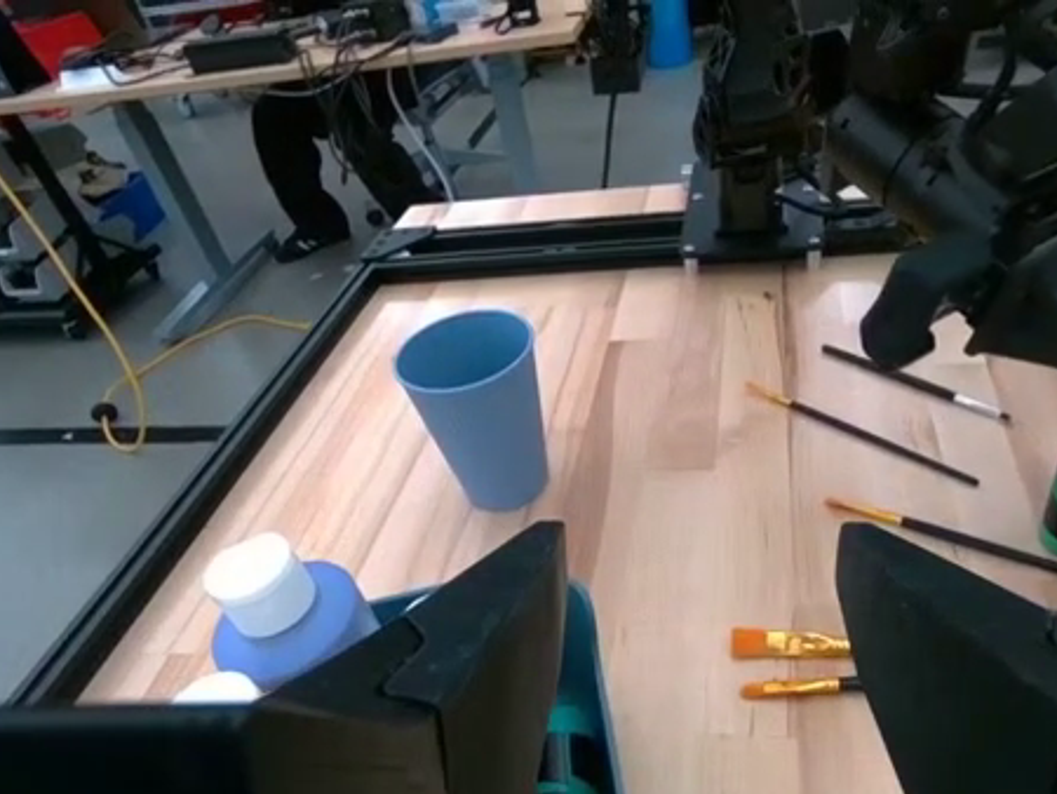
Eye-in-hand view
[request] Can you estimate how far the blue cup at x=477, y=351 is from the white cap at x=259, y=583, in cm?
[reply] 25.1 centimetres
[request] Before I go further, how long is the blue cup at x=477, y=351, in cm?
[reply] 12.0 centimetres
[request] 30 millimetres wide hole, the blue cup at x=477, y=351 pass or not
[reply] no
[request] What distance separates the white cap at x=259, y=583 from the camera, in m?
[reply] 0.234 metres
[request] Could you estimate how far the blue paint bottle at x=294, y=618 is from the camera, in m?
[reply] 0.242 metres
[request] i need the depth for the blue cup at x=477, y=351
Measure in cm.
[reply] 46.5 centimetres
